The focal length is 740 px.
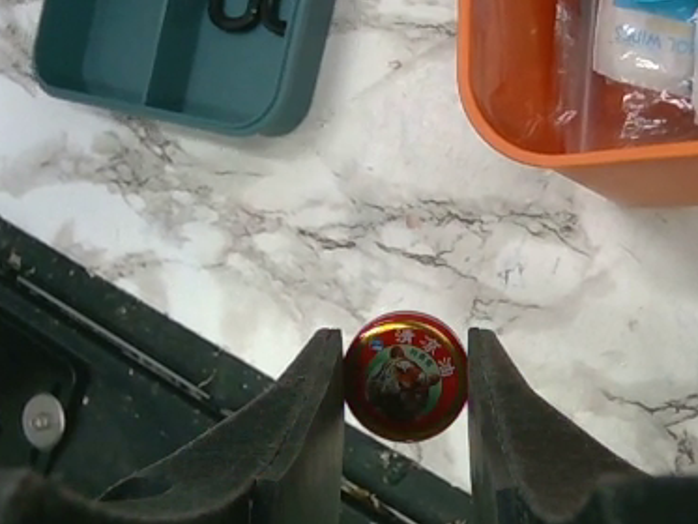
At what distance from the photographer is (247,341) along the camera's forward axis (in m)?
0.35

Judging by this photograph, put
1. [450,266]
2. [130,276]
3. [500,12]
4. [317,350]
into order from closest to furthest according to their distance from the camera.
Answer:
[317,350] → [500,12] → [450,266] → [130,276]

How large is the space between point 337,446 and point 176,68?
0.29m

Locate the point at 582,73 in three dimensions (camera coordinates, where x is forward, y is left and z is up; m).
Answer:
(0.212, -0.070, 0.056)

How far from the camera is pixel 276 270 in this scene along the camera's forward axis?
13.43 inches

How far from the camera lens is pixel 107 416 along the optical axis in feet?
1.28

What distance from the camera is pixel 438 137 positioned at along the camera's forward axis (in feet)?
0.99

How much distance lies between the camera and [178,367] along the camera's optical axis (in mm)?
373

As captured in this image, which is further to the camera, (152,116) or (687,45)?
(152,116)

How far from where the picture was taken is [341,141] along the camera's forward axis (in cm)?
32.6

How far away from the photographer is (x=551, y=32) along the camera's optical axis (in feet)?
0.73

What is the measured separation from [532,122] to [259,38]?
0.595 feet

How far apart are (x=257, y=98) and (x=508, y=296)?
0.15 meters

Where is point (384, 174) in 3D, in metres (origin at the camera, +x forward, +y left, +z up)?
(0.315, -0.016, 0.037)

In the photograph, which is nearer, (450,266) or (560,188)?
(560,188)

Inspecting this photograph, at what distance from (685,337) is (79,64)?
1.091 feet

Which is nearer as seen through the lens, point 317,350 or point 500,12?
point 317,350

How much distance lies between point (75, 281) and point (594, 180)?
0.31m

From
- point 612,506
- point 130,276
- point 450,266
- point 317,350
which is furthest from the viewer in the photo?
point 130,276

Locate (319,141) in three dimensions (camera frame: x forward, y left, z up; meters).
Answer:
(0.332, 0.013, 0.054)

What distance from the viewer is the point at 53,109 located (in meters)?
0.42

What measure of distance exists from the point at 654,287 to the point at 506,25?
118 millimetres

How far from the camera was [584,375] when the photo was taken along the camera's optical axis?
0.882 ft
